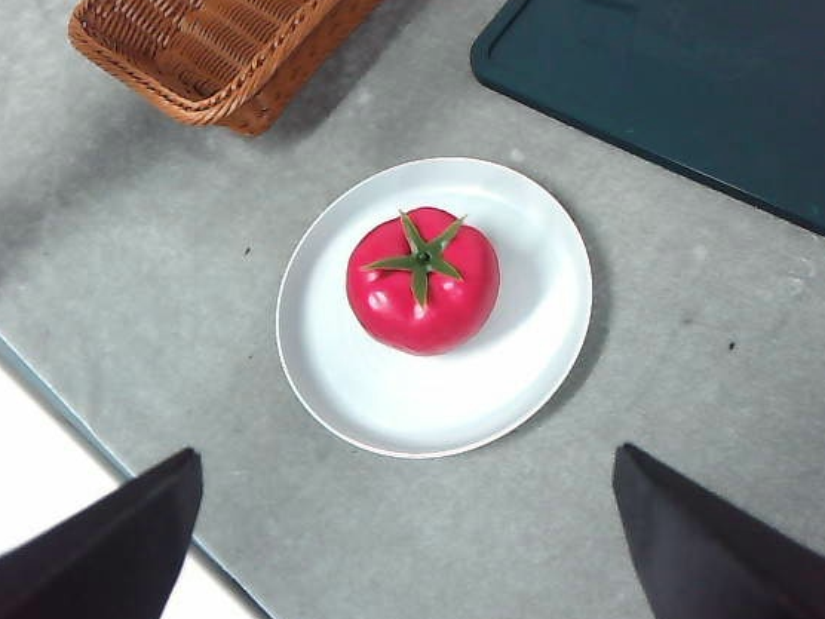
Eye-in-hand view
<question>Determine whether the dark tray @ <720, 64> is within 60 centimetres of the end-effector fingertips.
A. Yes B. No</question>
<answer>A</answer>
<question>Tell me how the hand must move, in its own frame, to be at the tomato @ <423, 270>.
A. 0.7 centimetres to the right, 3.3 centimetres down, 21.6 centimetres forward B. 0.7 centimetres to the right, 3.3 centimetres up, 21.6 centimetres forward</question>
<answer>A</answer>
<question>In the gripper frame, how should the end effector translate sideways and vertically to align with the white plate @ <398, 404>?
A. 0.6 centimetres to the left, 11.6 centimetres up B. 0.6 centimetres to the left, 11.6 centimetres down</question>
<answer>B</answer>
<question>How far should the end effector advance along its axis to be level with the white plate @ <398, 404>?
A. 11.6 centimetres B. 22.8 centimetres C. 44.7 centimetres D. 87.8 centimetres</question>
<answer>B</answer>
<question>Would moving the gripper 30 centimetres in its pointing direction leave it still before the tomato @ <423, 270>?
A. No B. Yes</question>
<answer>A</answer>
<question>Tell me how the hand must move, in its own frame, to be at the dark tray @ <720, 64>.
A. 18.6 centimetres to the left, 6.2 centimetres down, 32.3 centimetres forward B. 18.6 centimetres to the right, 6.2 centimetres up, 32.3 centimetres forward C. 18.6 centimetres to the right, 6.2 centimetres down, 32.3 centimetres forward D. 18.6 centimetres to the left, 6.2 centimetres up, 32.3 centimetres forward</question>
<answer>B</answer>
